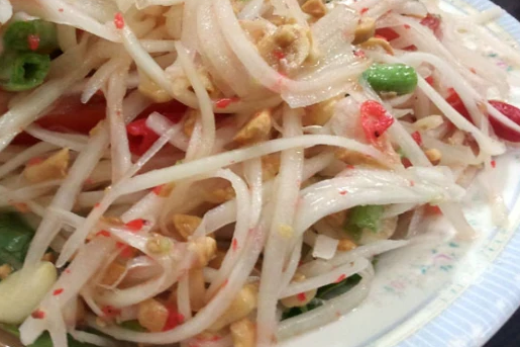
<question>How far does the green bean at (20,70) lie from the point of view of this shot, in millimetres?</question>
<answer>275mm</answer>
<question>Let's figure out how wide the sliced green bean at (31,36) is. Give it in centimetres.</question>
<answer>0.9cm</answer>
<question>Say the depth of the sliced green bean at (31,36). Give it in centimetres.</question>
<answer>27.1cm</answer>
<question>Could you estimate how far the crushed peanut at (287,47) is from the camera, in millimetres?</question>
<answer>274mm</answer>
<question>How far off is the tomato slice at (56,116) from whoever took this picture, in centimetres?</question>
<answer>28.8cm</answer>
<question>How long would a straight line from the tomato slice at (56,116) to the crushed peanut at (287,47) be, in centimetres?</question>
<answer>7.6cm</answer>
